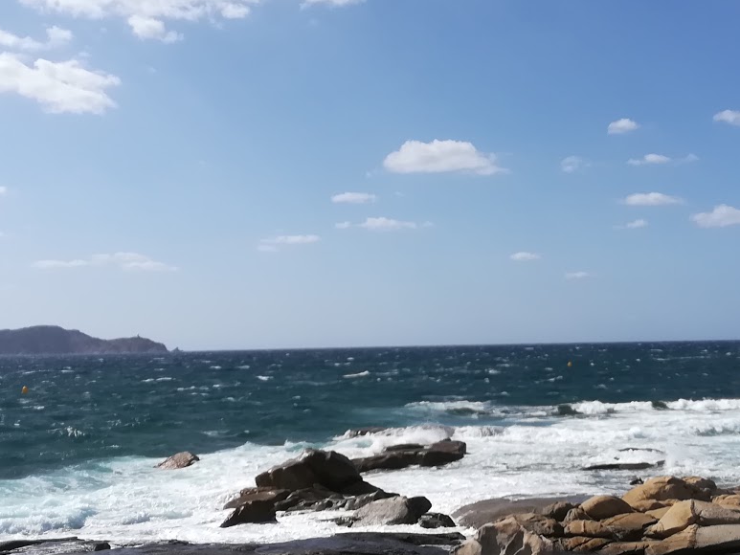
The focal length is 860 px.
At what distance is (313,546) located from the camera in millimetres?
17581

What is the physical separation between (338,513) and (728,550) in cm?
959

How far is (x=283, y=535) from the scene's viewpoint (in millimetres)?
19734

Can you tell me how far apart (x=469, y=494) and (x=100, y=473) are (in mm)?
13230

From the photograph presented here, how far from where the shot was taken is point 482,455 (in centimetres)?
3164

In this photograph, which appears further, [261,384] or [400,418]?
[261,384]

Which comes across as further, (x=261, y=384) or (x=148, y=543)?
(x=261, y=384)

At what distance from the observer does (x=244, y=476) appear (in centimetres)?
2800

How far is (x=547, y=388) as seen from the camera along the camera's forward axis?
65.4m

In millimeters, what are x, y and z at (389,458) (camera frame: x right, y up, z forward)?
(717, -6265, 29571)

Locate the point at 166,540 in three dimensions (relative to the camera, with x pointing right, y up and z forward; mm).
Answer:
(-4436, -5817, 19333)

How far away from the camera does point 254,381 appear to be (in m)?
78.0

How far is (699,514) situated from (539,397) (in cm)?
4041

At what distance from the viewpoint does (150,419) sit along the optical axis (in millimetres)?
44260

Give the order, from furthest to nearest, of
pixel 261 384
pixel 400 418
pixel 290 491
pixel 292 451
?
pixel 261 384 > pixel 400 418 > pixel 292 451 > pixel 290 491

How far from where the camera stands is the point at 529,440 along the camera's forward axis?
35.4m

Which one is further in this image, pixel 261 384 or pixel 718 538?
pixel 261 384

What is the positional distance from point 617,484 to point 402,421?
20.2m

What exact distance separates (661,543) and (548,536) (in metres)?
2.41

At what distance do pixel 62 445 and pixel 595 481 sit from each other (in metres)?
22.3

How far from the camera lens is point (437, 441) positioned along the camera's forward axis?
32.4 metres

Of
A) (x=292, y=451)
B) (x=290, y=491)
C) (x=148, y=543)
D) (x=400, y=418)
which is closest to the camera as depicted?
(x=148, y=543)

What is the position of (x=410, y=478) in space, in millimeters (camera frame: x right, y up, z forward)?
(1333, -6450, 27381)
